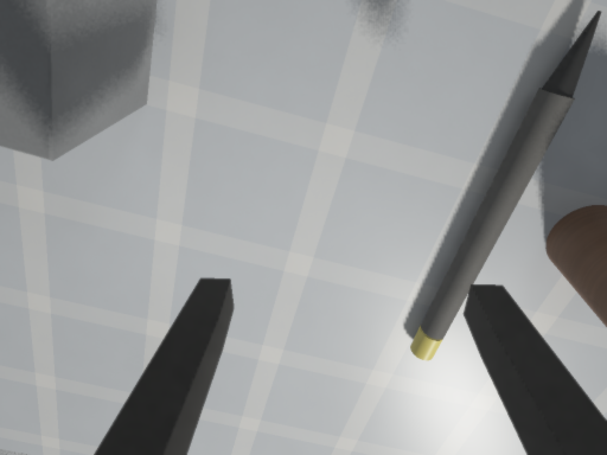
What distance separates the marker at 504,193 from the spot at 91,185? Roughly is fine. Reply in plain English. -> Measured point to point, the marker at 504,193 and the spot at 91,185 are 16 centimetres apart.
Looking at this photo, what's the depth of the marker at 504,193? Roughly is fine. Reply in plain English. -> The marker at 504,193 has a depth from the camera of 15 centimetres.
Is the distance from the camera to the spot at 332,138 greater than the distance to the spot at 434,338? -> No
How far is the spot at 176,309 from me, looking through this camera? Roughly is fine. Reply in plain English. -> The camera is separated from the spot at 176,309 by 19 centimetres.
